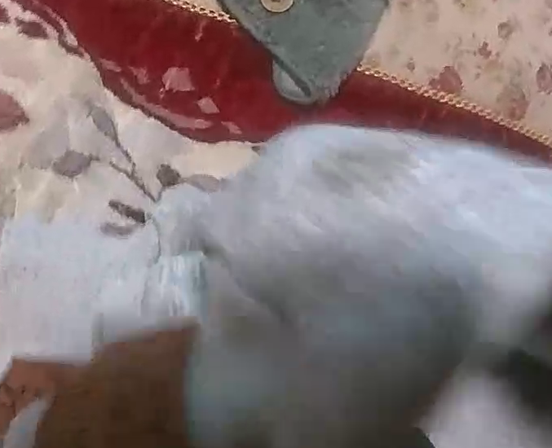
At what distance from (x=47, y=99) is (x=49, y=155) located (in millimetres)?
39

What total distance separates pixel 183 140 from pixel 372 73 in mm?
183

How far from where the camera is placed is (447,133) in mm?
429

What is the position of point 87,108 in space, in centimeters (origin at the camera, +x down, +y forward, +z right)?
(-7.3, 28.8, -11.2)

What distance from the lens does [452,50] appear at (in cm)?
43.0

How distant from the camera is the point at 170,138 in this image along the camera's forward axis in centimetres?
32.8

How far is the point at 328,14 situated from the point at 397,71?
0.081 meters

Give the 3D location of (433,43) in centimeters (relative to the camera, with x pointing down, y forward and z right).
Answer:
(-16.7, 42.7, 14.8)

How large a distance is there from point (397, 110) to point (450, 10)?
0.123 m

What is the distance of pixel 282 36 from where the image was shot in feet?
1.280

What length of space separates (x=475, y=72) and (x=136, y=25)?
0.303 m

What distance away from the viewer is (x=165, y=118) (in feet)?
1.125

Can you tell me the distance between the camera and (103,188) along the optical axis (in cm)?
26.6

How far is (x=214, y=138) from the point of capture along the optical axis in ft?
1.170

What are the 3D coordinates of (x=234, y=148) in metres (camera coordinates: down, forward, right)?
(-0.054, 0.356, -0.029)

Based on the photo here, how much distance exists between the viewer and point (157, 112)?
1.126ft

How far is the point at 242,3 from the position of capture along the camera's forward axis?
15.25 inches
